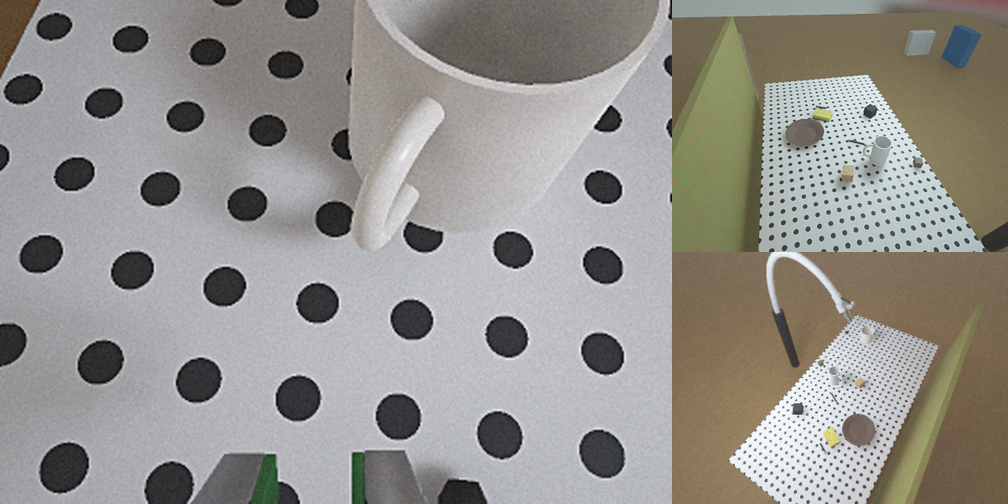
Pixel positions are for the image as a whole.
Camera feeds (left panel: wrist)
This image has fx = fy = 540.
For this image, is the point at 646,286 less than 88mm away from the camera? No.
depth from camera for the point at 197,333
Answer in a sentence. It's about 200mm away.
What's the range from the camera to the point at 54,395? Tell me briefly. Somewhere near 191mm.
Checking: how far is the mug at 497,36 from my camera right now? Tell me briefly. 232mm, roughly.
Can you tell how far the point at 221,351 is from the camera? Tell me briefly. Maybe 197mm.
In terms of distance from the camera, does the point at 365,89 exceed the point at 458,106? Yes.
